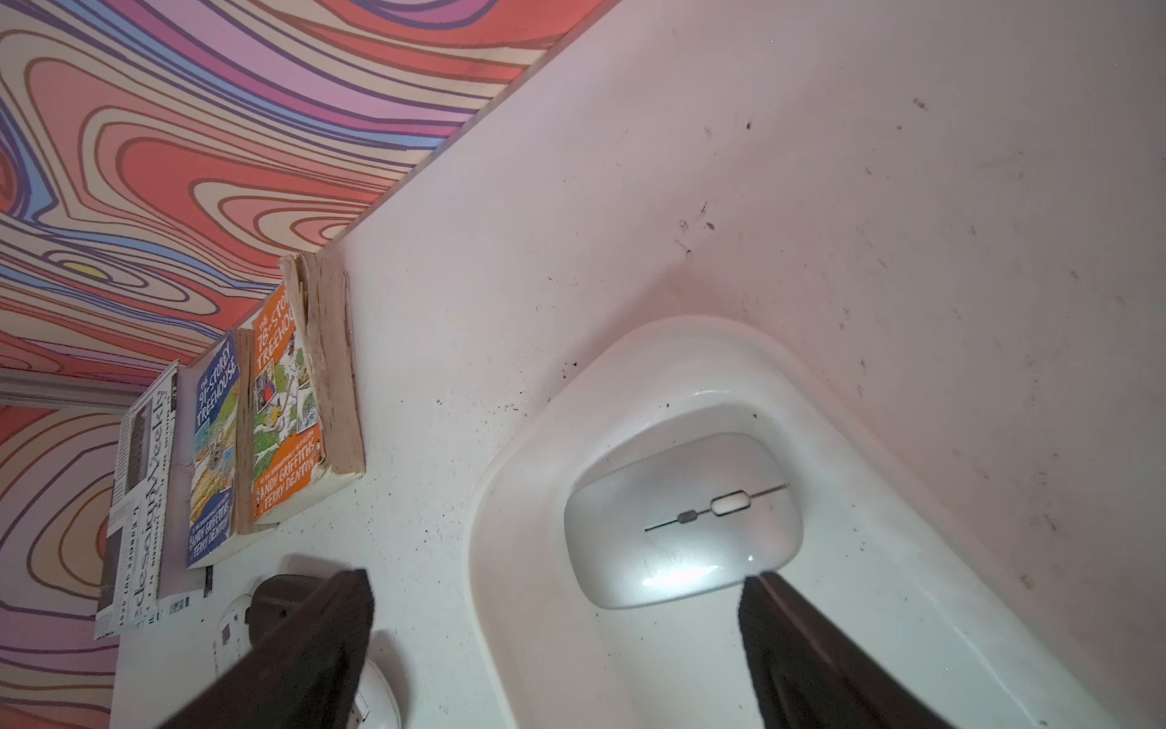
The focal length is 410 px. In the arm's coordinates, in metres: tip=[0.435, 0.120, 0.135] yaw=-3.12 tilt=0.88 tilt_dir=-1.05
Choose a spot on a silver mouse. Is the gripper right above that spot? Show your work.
Silver mouse: pixel (690, 520)
Spot straight below the gripper: (678, 547)
Offset right in the image: about 0.006 m
Offset up in the image: about 0.011 m
Image right, in the arm's axes = (cos(yaw), sin(yaw)) = (cos(-3.12), sin(-3.12)) = (-1.000, -0.022)
Image up, in the arm's axes = (-sin(yaw), cos(yaw)) = (0.022, -1.000)
Move = offset right * image right + offset up * image up = 0.006 * (-1.000, -0.022) + 0.011 * (0.022, -1.000) = (-0.006, -0.011) m
Goal = tip + move = (0.435, 0.120) + (-0.006, -0.011) = (0.429, 0.109) m
Distance to move = sqrt((-0.006)^2 + (-0.011)^2) = 0.013 m
Lined up (within 0.02 m)? 0.013 < 0.02, so yes
